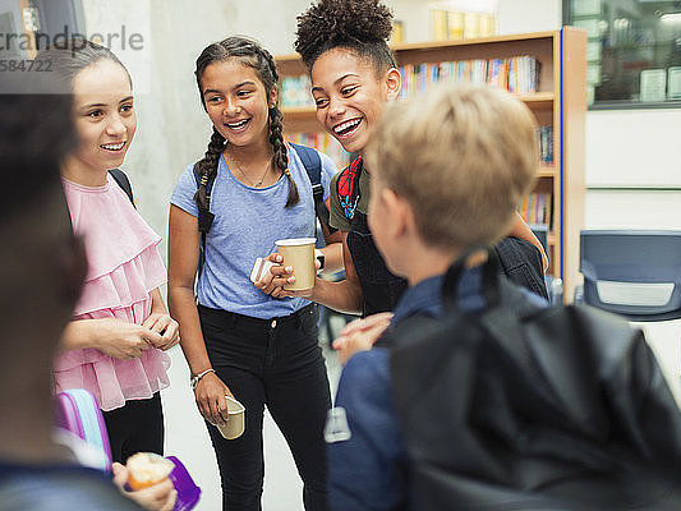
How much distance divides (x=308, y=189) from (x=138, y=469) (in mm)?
1169

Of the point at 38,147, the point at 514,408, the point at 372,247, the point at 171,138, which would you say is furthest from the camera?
the point at 171,138

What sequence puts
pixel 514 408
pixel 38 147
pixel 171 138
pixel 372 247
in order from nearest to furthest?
pixel 38 147 < pixel 514 408 < pixel 372 247 < pixel 171 138

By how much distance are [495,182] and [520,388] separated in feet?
0.86

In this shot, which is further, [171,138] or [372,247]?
[171,138]

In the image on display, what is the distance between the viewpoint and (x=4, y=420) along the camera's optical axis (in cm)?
62

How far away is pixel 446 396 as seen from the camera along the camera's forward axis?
752mm

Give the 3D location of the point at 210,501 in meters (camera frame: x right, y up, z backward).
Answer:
(-0.55, -1.04, -2.85)

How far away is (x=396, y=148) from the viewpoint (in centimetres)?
88

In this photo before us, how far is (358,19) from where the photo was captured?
5.72ft

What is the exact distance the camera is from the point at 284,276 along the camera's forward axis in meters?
1.72

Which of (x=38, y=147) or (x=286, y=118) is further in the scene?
(x=286, y=118)

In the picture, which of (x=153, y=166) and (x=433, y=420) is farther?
(x=153, y=166)

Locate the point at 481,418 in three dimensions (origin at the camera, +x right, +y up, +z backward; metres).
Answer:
(0.16, -0.19, -0.77)

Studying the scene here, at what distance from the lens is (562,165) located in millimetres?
4295

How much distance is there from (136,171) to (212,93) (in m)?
2.82

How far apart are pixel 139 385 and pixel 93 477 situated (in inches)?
42.5

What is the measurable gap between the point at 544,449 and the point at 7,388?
1.88ft

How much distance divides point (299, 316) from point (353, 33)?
80cm

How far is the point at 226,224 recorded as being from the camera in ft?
6.25

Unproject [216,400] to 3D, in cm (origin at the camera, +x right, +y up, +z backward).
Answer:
(-33, -39, -181)

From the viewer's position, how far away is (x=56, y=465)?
626 mm

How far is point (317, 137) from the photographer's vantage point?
528 cm
